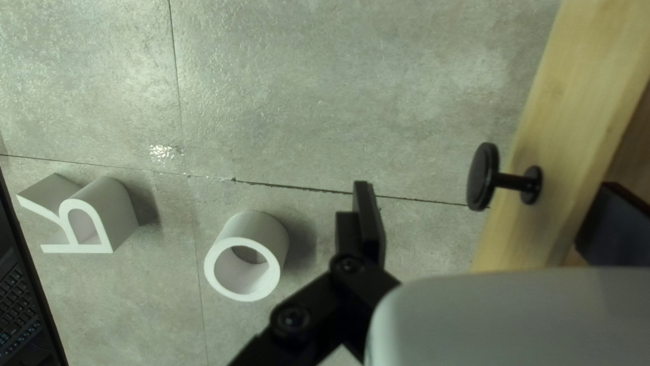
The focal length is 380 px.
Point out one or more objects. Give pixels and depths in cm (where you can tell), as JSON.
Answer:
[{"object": "keyboard", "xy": [14, 318], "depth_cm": 66.8}, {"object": "drawer", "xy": [550, 126], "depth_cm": 16.2}, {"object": "white ring", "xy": [248, 257]}]

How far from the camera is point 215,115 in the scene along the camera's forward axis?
0.29 metres

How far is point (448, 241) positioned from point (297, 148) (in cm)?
14.8

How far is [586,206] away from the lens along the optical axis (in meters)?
0.13

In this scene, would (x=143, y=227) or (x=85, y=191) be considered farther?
(x=143, y=227)

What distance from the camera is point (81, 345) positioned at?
0.43m

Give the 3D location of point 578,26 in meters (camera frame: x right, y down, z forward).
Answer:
(0.102, -0.063, 0.153)

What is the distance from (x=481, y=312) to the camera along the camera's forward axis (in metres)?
0.07

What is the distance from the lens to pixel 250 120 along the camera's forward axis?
0.950 ft

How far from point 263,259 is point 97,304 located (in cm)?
19.7

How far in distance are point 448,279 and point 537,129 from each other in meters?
0.13

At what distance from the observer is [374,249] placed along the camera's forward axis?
112mm

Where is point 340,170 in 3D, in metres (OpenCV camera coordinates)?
(0.012, -0.010, 0.300)

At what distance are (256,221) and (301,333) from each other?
0.22 m

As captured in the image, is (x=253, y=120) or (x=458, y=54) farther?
(x=253, y=120)

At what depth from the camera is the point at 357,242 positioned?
12.0 cm

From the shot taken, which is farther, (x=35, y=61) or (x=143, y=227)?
(x=143, y=227)

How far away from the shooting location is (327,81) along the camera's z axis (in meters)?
0.27
